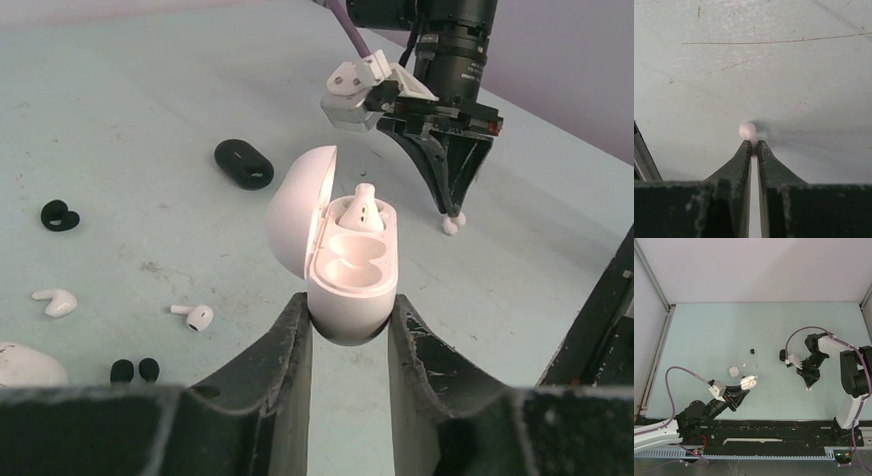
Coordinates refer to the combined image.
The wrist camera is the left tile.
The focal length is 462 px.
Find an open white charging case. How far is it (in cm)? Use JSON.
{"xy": [350, 274], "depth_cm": 12.6}
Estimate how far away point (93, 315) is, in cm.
30.6
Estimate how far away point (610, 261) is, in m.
0.48
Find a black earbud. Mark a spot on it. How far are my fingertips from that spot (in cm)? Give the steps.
Where the fingertips would meet: at (355, 303), depth ~ 14.9 cm
Black earbud: at (60, 217), depth ~ 35.5 cm
Forward = object depth - fingertip depth = 35.5 - 14.9 = 20.6 cm
Right of the fingertips ~ -23.3 cm
Down from the fingertips ~ -4.2 cm
Distance = sqrt(forward**2 + right**2 + down**2) = sqrt(20.6**2 + (-23.3)**2 + (-4.2)**2) = 31.4 cm
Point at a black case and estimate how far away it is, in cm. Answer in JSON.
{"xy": [243, 163], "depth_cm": 42.5}
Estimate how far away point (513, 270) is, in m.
0.43
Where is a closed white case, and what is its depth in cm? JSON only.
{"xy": [3, 366], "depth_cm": 24.6}
